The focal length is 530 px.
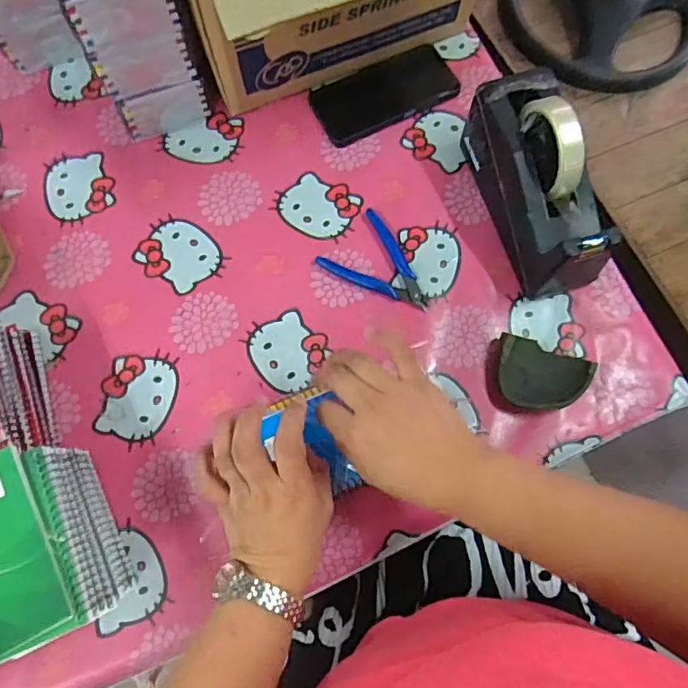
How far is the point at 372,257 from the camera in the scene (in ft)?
1.84

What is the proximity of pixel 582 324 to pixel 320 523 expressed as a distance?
33.8 cm

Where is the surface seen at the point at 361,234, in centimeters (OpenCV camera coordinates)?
(1.9, -11.8, 57.0)

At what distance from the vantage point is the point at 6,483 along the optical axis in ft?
1.33

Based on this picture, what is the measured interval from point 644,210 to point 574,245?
24.00 inches

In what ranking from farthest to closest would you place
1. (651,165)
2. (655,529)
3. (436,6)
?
(651,165)
(436,6)
(655,529)

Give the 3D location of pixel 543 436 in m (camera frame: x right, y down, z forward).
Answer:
(0.191, 0.089, 0.508)

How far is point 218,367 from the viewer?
52.7 centimetres

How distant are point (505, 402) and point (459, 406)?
4.4 centimetres

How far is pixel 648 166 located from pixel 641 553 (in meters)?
0.88

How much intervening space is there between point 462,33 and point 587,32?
0.57 m

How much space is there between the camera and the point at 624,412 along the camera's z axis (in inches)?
20.42

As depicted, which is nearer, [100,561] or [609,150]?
[100,561]

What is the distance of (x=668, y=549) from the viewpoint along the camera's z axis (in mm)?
315

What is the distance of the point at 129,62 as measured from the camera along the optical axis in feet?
1.69

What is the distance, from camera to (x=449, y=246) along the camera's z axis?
1.854ft

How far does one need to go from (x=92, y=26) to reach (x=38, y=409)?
0.34 m

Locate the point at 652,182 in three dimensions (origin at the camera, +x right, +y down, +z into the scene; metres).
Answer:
(0.564, -0.295, 0.971)

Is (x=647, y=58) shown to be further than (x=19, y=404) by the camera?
Yes

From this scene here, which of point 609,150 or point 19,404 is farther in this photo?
point 609,150

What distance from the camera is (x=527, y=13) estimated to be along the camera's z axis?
1.07 m

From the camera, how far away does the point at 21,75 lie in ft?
2.03

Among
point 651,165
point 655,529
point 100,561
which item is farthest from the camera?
point 651,165
